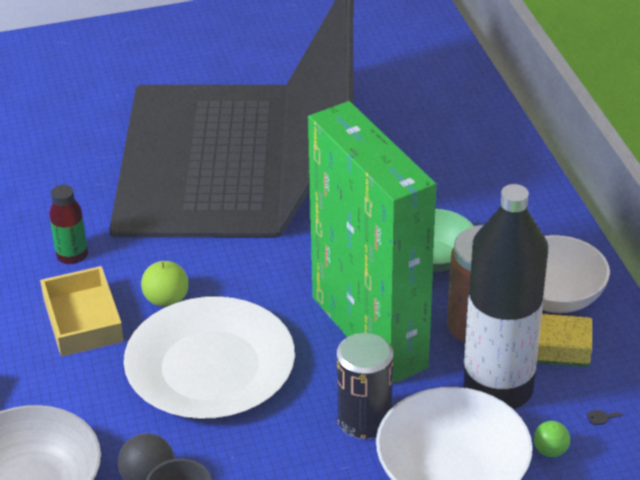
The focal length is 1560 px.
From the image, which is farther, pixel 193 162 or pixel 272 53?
pixel 272 53

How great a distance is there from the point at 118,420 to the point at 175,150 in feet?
1.735

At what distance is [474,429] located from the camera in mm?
1875

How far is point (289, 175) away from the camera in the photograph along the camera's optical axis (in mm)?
2208

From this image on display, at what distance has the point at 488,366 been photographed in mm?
1871

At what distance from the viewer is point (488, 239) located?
1.770 meters

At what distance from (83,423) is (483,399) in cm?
47.9

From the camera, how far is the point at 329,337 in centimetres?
201.8

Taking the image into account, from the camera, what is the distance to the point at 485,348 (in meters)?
1.855

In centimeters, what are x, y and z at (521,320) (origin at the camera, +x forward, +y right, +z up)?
(181.7, 23.5, -9.4)

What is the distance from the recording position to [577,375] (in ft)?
6.428

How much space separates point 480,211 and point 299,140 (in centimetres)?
27.7

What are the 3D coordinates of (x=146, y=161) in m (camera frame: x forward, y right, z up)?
(2.285, -0.255, 0.115)

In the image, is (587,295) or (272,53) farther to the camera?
(272,53)

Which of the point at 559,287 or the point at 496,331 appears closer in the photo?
the point at 496,331

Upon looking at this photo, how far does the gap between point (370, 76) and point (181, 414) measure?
781 mm

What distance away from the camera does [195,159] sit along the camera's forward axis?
2285mm
